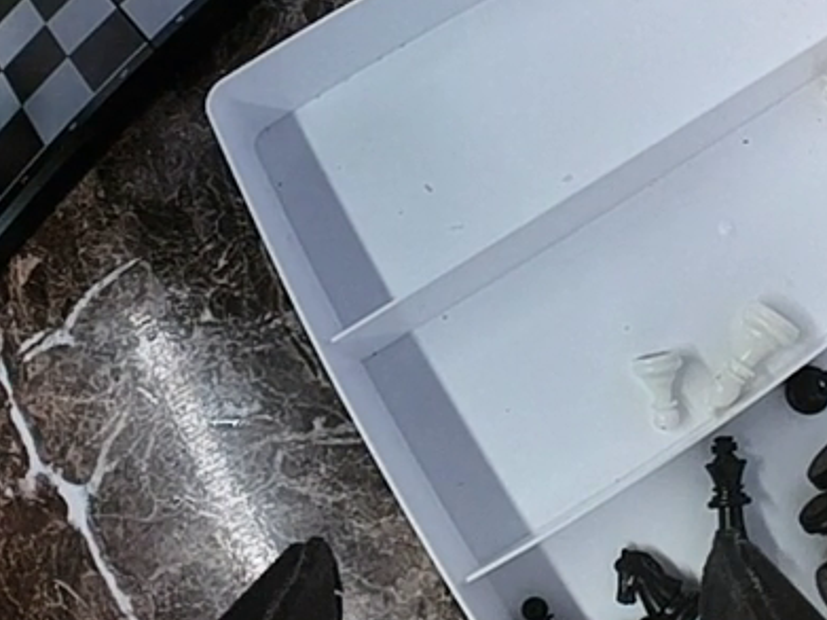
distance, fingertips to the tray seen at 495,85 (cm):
19.9
